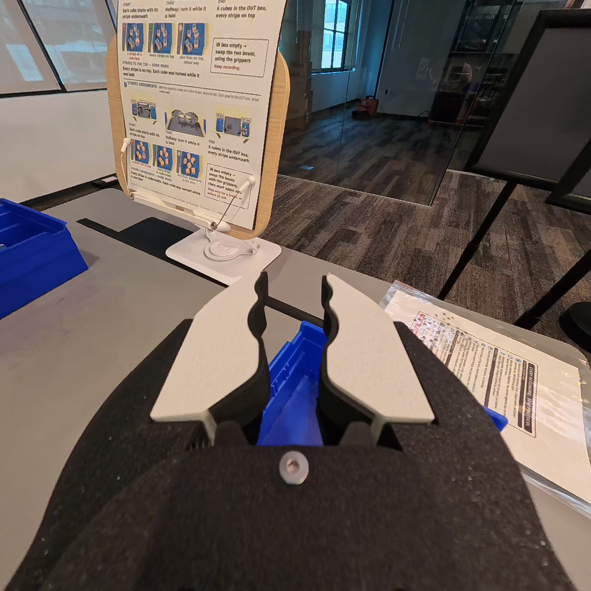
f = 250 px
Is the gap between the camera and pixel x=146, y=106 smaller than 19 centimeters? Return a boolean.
False
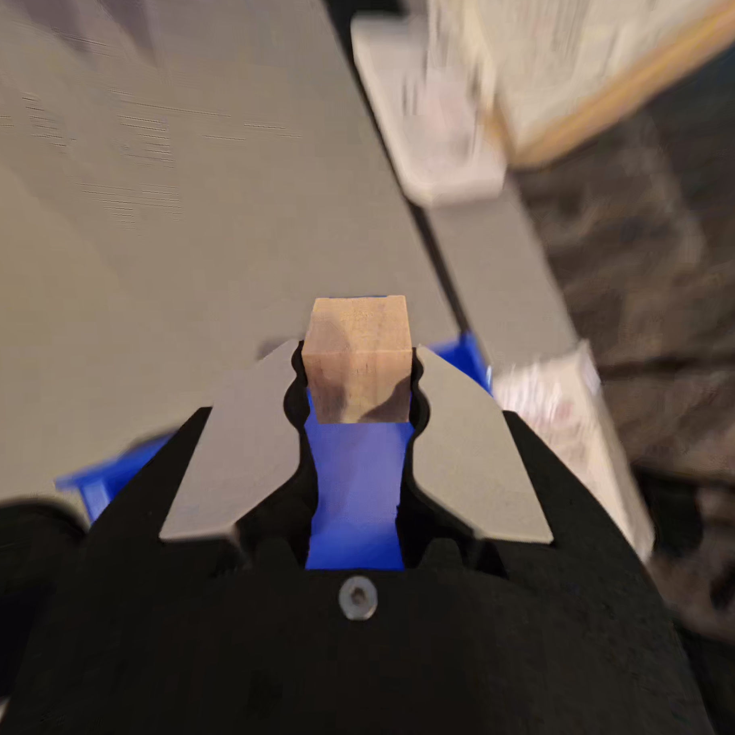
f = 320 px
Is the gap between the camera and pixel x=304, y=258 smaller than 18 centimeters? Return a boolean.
False
